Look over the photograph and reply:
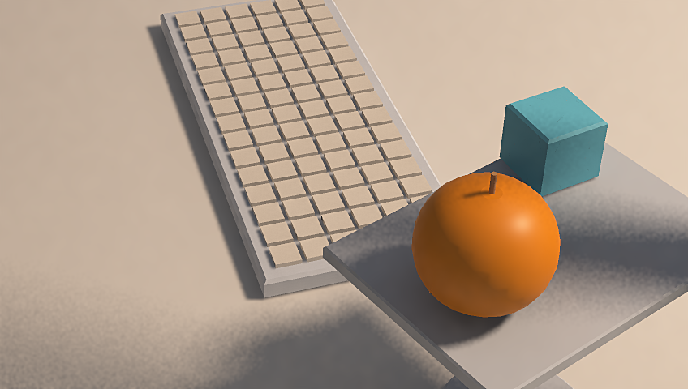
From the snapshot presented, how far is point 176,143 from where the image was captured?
0.861m

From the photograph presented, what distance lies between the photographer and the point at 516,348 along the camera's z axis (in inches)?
21.49

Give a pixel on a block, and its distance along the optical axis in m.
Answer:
(552, 140), 0.601 m

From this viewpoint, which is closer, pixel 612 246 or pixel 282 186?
pixel 612 246

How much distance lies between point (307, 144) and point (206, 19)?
0.546 feet

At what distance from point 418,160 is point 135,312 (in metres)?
0.209

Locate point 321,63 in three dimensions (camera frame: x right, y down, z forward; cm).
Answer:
(-1.6, -9.2, 90.6)

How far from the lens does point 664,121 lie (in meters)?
0.890

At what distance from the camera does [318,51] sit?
91.8 centimetres

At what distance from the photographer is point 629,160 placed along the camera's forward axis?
0.646m

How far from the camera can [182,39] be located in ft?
3.057

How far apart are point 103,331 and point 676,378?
1.045 feet

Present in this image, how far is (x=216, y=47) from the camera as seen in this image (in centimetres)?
91.9

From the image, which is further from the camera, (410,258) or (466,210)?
(410,258)

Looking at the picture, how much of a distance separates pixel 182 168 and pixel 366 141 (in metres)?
0.121

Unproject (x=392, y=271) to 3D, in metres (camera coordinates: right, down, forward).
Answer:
(0.022, 0.034, 0.581)

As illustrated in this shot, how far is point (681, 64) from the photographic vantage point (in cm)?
94.5

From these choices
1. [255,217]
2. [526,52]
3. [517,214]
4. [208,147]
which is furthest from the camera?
[526,52]
